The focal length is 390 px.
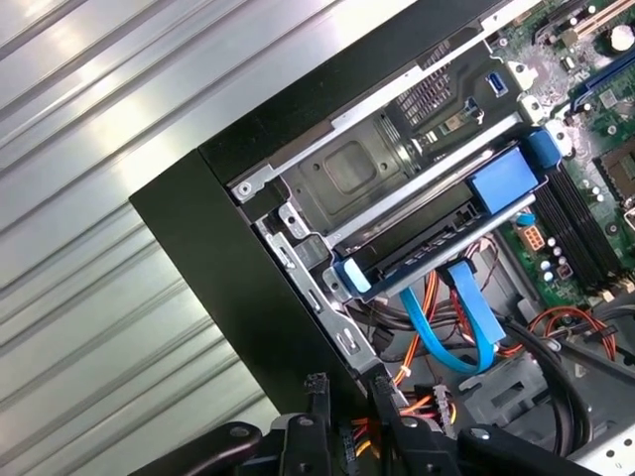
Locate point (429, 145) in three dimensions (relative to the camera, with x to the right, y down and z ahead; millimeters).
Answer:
(89, -78, 314)

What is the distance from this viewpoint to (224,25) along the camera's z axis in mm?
333

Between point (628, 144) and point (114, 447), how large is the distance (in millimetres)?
528

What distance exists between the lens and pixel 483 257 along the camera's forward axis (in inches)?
13.73

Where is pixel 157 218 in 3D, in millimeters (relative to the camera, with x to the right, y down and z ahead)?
(-68, -10, 165)

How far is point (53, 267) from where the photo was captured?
340 millimetres

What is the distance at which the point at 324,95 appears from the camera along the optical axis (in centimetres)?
16.3

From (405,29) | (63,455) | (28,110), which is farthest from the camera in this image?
(63,455)

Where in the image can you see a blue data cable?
(484,354)

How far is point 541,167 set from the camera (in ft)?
0.61

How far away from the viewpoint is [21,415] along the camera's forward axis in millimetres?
347

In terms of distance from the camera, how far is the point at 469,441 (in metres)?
0.10

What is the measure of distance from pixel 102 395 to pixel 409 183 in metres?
0.33

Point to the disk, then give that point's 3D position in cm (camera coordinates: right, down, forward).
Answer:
(437, 231), at (5.8, -0.6, 19.1)

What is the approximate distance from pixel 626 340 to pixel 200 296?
391 millimetres

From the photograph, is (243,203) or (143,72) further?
(143,72)

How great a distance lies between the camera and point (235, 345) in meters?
0.17

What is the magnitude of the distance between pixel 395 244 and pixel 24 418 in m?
0.37

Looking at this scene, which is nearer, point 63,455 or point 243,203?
point 243,203
